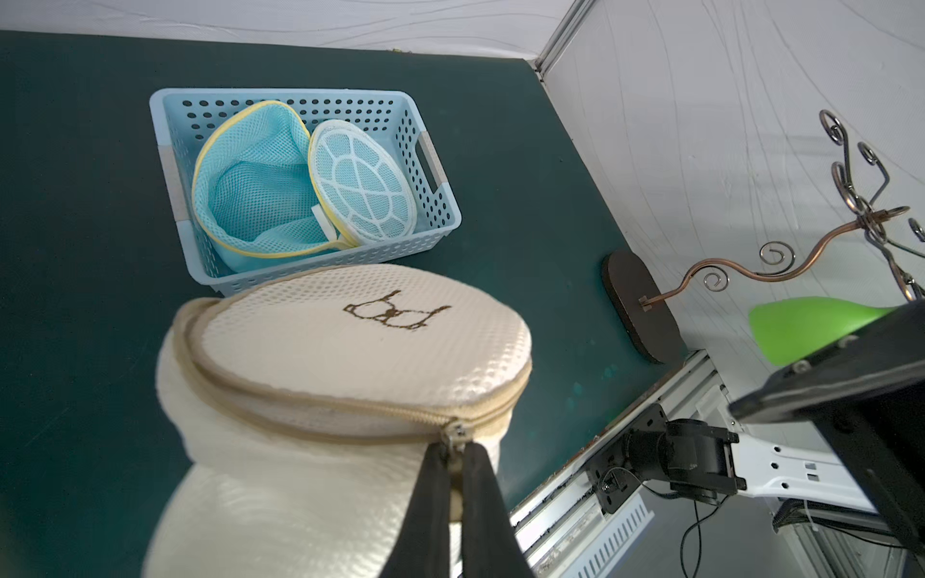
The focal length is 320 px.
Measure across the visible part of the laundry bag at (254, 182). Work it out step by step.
Actual size ≈ 14.3 cm
Opposite edges: (229, 119), (287, 260)
Size in the image = √((287 − 229)² + (260 − 119)²) = 152 px
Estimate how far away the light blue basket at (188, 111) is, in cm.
35.5
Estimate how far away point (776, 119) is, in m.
0.506
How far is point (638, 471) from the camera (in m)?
0.485
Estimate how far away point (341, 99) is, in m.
0.430
